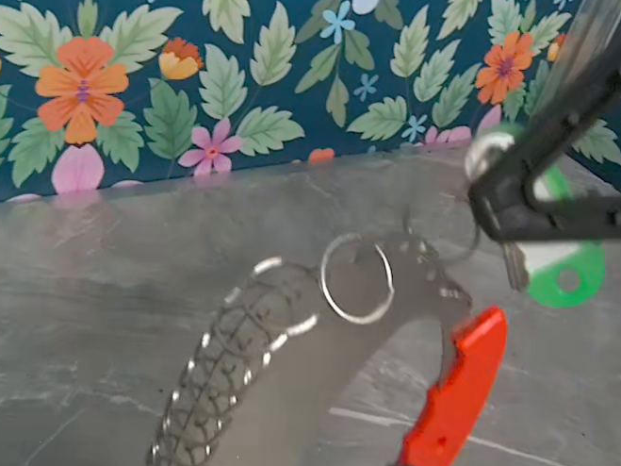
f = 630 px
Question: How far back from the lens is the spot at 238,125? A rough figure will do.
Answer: Depth: 57 centimetres.

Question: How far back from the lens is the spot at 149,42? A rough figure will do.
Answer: Depth: 48 centimetres.

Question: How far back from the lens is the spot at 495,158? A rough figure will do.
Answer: Depth: 17 centimetres.

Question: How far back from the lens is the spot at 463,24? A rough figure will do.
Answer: Depth: 65 centimetres.

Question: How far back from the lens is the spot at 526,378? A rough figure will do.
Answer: Depth: 46 centimetres.

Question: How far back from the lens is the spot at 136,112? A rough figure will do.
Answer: Depth: 51 centimetres.

